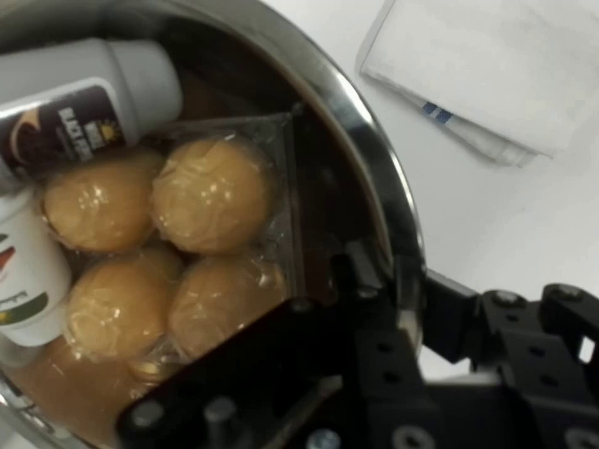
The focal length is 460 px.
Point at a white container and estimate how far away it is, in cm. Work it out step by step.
Pixel: (43, 106)
Edges: (48, 47), (64, 165)
Size in pixels = sqrt((64 - 48)^2 + (165 - 47)^2) = 119 px
Real size: about 4.1 cm
Distance = focal length * real size / size in pixels = 460 * 4.1 / 119 = 15.8 cm
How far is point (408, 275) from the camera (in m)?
0.140
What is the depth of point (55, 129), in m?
0.159
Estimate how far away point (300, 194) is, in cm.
18.7
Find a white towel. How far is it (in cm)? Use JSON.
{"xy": [503, 64], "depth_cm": 35.6}
